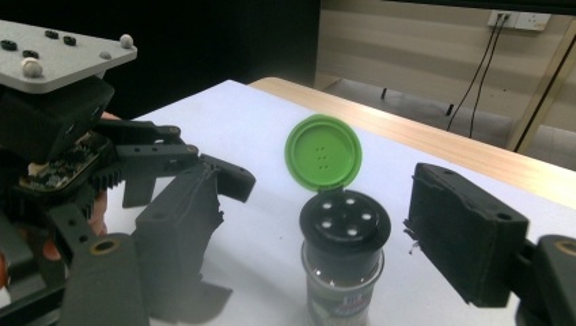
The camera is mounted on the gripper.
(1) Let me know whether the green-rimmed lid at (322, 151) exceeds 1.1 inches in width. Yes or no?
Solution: Yes
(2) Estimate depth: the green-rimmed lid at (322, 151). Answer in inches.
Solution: About 6.3 inches
